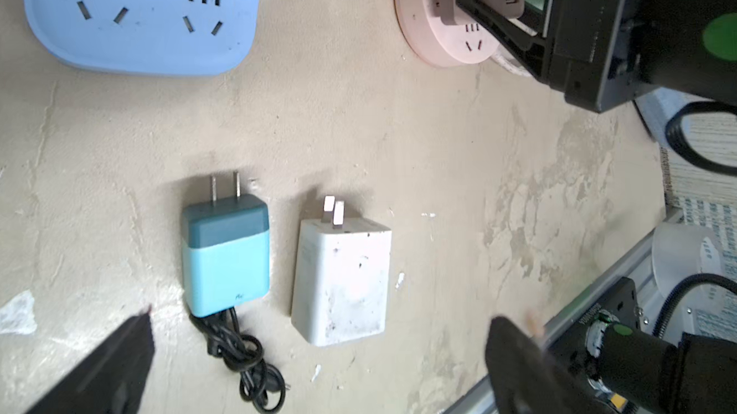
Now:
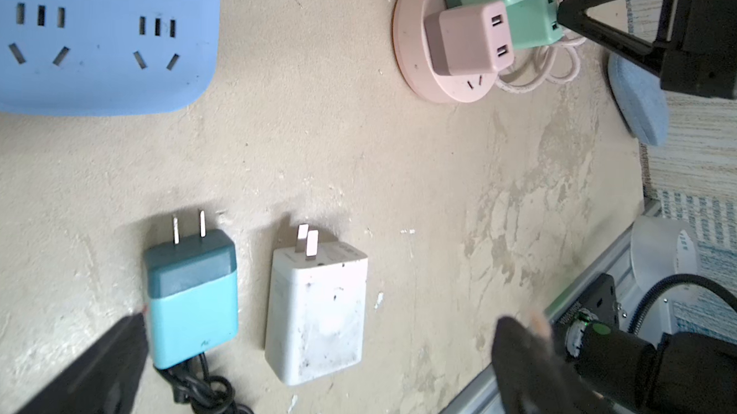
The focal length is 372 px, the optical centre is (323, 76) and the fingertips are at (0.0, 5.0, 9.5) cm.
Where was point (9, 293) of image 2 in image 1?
[62, 236]
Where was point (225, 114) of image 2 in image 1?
[259, 86]
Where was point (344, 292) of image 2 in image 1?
[369, 261]
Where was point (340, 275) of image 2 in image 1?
[366, 244]
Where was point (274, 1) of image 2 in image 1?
out of view
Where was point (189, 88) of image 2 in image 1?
[231, 53]
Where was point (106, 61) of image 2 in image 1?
[159, 23]
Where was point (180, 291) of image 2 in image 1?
[217, 243]
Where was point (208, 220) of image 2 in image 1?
[242, 184]
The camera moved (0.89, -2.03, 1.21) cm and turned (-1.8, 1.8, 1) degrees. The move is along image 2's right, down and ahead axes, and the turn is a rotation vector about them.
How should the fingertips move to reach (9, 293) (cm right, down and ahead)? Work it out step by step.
Same point in image 1: (62, 236)
Lens distortion: small
Without the rotation = (62, 236) rotated by (1.8, -1.8, -1) degrees = (51, 230)
Disparity in y = 230 - 293 = -63 px
Pixels from centre = 230 - 76 = 154 px
Depth = (focal length * move down - pixels from centre * move ahead) / disparity = (372 * (-2.03) - 154 * 1.21) / (-63) = (-755.16 - 186.34) / (-63) = -941.5 / (-63) = 14.9 cm
Right of the camera ≈ -12.6 cm
Down from the camera ≈ 8.2 cm
Offset = (right, down, depth) - fingertips = (-12.6, 8.2, 14.9) - (0.0, 5.0, 9.5) = (-12.6, 3.2, 5.4) cm
Between the fingers? no
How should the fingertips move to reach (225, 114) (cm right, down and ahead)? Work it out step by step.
Same point in image 1: (259, 86)
Lens distortion: small
Without the rotation = (259, 86) rotated by (1.8, -1.8, -1) degrees = (247, 76)
Disparity in y = 76 - 114 = -38 px
Pixels from centre = 76 - 76 = 0 px
Depth = (focal length * move down - pixels from centre * move ahead) / disparity = (372 * (-2.03) - 0 * 1.21) / (-38) = (-755.16 - 0) / (-38) = -755.16 / (-38) = 19.9 cm
Right of the camera = (x - centre x) * depth / focal length = (225 - 323) * 19.9 / 372 = -5.2 cm
Down from the camera = (y - centre y) * depth / focal length = (114 - 76) * 19.9 / 372 = 2.0 cm
Offset = (right, down, depth) - fingertips = (-5.2, 2.0, 19.9) - (0.0, 5.0, 9.5) = (-5.2, -3.0, 10.4) cm
Between the fingers? no
